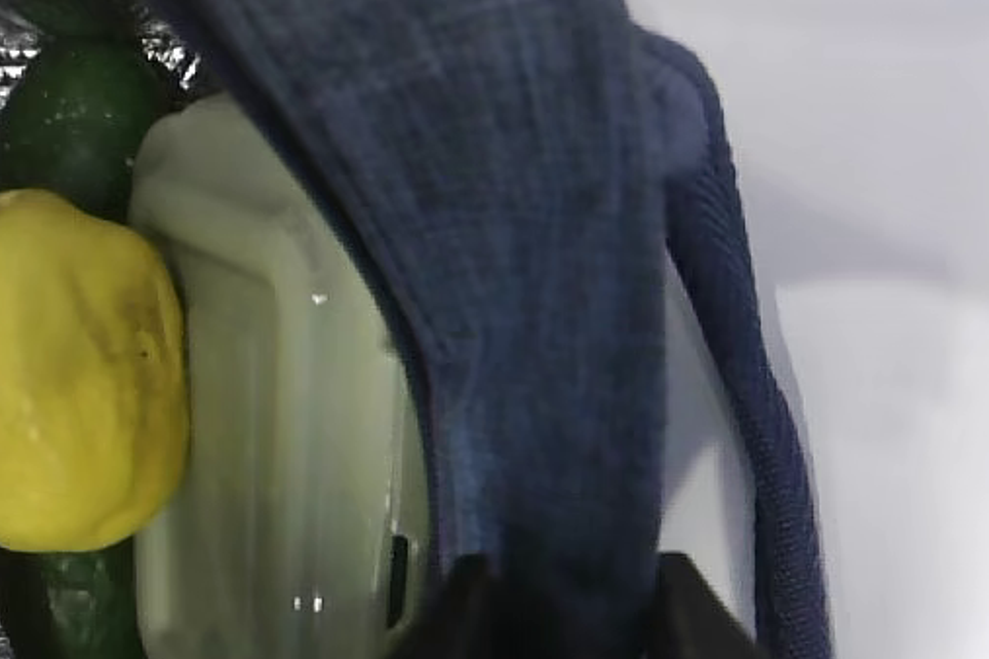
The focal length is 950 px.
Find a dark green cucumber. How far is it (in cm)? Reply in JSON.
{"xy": [67, 603], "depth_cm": 23.9}
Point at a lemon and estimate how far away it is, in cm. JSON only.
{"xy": [67, 359], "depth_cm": 17.7}
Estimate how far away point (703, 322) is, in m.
0.19
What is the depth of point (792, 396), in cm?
18.9
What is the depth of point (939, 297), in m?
0.17
